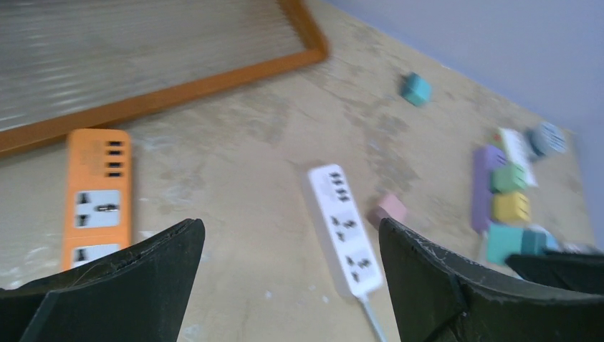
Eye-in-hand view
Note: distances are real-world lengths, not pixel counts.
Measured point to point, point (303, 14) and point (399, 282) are 17.2 inches apart.
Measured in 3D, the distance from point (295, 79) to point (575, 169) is 27.7 inches.
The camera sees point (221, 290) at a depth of 12.7 inches.
